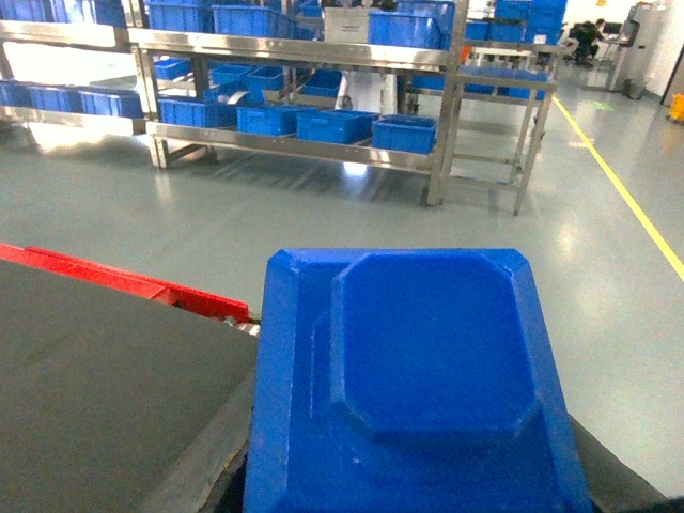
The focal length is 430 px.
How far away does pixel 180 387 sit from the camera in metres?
0.372

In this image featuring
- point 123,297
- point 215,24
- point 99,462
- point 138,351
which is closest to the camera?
point 99,462

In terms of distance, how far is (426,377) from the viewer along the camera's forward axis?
6.1cm

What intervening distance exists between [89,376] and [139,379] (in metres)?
0.043

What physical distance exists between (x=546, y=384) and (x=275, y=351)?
0.041 metres

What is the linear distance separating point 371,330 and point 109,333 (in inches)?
17.12

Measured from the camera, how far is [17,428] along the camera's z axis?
1.062ft

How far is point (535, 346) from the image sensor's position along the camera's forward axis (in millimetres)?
65

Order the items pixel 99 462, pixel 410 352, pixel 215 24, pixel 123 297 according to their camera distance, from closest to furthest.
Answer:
1. pixel 410 352
2. pixel 99 462
3. pixel 123 297
4. pixel 215 24

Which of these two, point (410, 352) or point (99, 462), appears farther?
point (99, 462)

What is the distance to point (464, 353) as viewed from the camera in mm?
63

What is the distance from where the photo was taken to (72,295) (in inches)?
18.43

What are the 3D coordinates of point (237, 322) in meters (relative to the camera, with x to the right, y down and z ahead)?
(-0.129, 0.062, 0.486)

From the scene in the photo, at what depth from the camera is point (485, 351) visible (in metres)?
0.063

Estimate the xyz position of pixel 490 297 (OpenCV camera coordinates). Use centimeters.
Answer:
(2.1, 0.5, 6.6)

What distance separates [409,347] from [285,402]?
0.063 ft

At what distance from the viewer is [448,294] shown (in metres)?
0.066

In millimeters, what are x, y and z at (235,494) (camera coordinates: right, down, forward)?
(-17, 32, 61)

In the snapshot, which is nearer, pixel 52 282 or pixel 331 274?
pixel 331 274

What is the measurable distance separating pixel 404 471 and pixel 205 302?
1.534 feet

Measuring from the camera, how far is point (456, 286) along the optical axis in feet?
0.217
